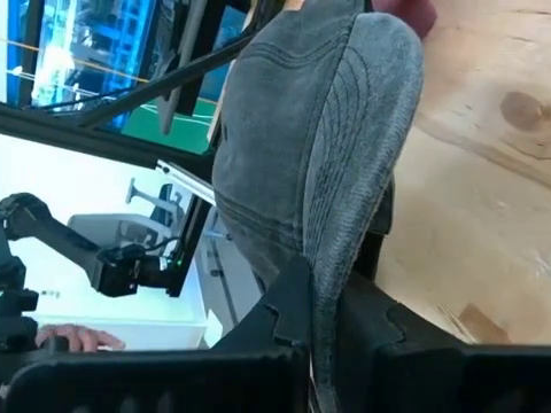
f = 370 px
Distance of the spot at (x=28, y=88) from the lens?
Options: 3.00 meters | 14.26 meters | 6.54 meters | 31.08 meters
3.00 meters
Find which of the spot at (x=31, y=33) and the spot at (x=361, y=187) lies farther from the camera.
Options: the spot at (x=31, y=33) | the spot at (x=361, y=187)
the spot at (x=31, y=33)
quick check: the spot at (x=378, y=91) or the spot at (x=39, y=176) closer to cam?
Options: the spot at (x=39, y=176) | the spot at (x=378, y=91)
the spot at (x=378, y=91)
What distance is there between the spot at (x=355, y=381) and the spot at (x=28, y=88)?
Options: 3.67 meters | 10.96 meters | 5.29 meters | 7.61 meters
3.67 meters
